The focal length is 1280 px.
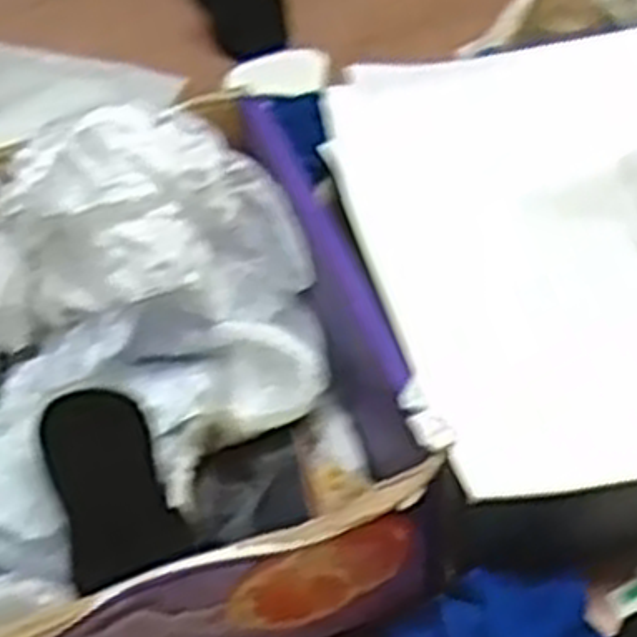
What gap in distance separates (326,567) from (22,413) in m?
0.202

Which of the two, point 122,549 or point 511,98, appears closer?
point 122,549

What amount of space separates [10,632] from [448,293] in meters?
0.354

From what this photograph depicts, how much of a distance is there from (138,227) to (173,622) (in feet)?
0.694

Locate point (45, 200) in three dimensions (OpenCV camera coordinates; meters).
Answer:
(-0.150, -0.065, 0.715)

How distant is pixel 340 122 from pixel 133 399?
0.243m

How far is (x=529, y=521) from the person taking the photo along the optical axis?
2.474 feet

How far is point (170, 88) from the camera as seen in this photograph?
103.9cm

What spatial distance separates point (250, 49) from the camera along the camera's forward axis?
3.471 ft

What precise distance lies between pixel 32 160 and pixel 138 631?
0.293m

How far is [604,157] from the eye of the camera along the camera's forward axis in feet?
2.706

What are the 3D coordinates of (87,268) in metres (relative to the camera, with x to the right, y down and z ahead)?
(-0.127, -0.027, 0.711)

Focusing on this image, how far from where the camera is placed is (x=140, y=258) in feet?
2.276

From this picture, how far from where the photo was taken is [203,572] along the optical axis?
608 mm

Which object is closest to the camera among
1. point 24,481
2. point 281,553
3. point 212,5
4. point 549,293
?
point 281,553

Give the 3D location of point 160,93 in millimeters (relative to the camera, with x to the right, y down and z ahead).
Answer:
(-125, -178, 1034)

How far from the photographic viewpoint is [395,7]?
114.7 centimetres

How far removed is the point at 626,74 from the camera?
0.836 meters

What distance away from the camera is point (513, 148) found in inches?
32.97

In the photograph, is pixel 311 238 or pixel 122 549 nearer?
pixel 122 549

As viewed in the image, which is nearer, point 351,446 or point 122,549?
point 122,549

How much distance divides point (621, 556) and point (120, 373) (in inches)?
12.46

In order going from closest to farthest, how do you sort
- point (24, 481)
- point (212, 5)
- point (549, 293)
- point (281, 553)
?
point (281, 553) < point (24, 481) < point (549, 293) < point (212, 5)
